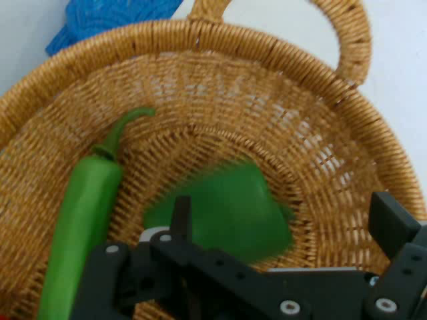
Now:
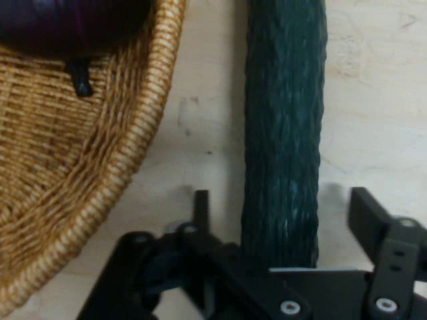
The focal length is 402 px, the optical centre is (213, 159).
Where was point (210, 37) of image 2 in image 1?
out of view
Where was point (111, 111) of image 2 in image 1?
out of view
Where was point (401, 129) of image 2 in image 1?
out of view
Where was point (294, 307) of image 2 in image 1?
on the gripper
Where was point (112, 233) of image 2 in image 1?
out of view
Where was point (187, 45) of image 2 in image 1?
out of view
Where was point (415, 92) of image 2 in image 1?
out of view
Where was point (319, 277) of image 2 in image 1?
on the gripper
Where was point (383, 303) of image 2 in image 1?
on the gripper
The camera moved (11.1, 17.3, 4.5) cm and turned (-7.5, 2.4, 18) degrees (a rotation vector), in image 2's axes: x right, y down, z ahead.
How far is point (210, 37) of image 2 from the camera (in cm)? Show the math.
Same point in image 1: out of view, so can't triangulate
Depth by eye ≈ 22.8 cm
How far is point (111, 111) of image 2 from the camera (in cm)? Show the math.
Same point in image 1: out of view, so can't triangulate
Depth by eye ≈ 21.0 cm
